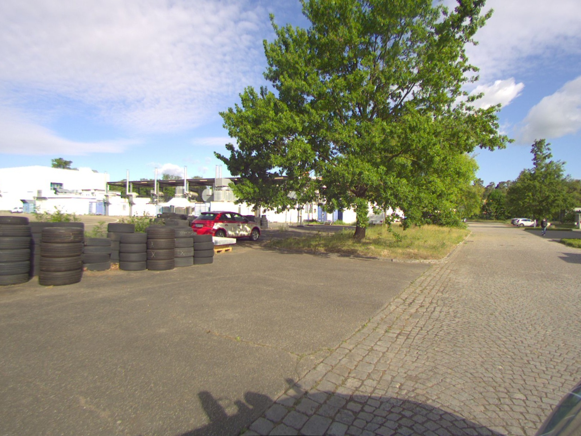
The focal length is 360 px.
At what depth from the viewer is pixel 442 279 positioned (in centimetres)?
883

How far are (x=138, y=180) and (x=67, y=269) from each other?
231 ft

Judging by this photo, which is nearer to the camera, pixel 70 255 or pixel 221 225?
pixel 70 255

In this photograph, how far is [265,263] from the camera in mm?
10290

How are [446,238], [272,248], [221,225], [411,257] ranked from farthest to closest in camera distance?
[446,238], [221,225], [272,248], [411,257]

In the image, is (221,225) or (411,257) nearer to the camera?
(411,257)

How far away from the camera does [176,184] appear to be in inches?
2906

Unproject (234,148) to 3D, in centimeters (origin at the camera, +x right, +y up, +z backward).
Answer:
(-226, 271, -1448)

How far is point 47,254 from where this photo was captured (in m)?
6.59

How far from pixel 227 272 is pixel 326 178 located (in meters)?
4.32

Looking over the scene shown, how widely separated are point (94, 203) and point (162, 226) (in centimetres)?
7753

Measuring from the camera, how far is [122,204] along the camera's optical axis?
245ft

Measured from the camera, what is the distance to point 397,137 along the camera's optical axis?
12.2m

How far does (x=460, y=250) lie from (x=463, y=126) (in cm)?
717

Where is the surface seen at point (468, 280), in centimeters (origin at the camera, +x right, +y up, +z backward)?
(433, -145, -876)

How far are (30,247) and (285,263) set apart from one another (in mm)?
5936

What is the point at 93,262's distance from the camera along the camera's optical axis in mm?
8491

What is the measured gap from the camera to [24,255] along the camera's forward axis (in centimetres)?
670

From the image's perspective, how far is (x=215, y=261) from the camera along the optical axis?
10657 mm

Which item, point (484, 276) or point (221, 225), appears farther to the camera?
point (221, 225)

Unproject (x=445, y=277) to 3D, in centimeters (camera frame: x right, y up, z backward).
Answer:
(393, -145, -913)

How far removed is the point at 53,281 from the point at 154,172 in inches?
2617

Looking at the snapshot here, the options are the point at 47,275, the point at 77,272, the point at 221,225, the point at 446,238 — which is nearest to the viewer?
the point at 47,275
